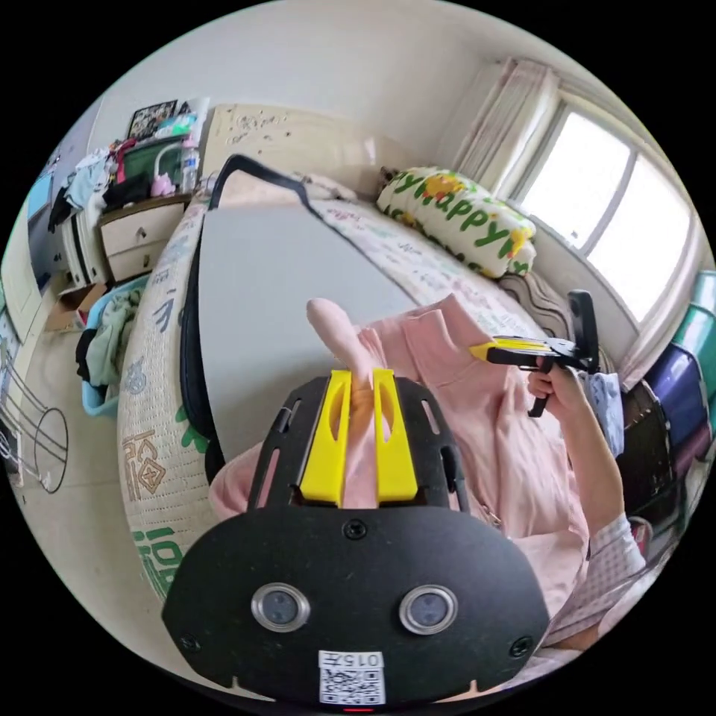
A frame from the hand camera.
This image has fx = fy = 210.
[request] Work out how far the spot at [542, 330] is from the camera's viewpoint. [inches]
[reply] 36 in.
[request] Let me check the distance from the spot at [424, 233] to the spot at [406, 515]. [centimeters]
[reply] 144 cm.
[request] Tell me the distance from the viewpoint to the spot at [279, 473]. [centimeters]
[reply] 6 cm.
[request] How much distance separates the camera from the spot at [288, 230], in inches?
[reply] 22 in.
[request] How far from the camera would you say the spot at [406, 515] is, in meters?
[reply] 0.05 m.
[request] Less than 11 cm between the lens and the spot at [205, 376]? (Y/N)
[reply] N.
